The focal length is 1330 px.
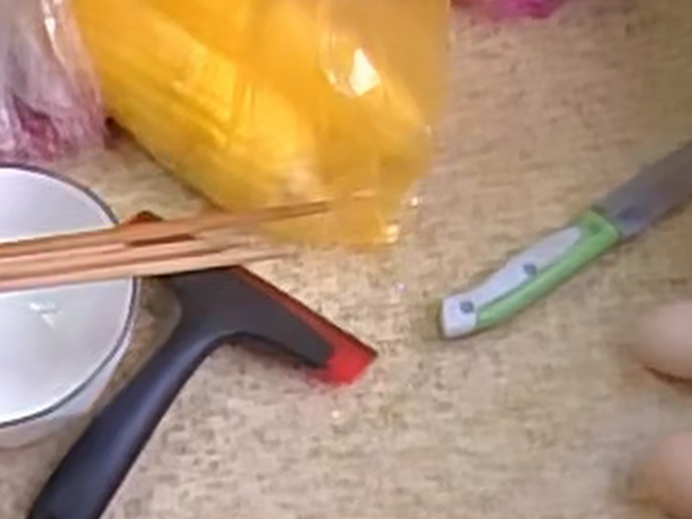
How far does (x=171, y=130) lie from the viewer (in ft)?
2.107

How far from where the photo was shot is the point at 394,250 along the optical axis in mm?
654

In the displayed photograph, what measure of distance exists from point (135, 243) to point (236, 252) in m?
0.043

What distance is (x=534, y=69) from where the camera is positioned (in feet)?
2.343

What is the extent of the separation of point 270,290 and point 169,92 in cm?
10.6

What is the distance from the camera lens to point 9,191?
0.586 metres

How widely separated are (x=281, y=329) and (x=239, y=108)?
104mm

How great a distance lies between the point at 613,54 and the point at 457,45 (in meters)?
0.084

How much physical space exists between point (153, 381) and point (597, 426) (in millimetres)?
203

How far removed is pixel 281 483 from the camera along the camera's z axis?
59.1cm

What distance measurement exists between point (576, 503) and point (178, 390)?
7.15 inches

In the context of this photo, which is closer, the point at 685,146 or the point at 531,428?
the point at 531,428

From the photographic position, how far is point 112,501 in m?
0.579

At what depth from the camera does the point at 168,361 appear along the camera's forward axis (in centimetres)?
58.6

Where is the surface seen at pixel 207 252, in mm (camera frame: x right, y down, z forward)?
(-59, -3, 563)

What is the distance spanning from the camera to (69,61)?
62.2cm

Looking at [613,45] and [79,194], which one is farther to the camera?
[613,45]

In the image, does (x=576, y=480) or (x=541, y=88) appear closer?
(x=576, y=480)

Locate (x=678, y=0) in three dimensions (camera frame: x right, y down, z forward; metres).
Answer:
(0.184, -0.144, 0.742)

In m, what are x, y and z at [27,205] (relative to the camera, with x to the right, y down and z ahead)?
(-0.142, -0.024, 0.585)

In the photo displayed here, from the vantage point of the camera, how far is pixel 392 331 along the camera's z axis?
63.2 centimetres
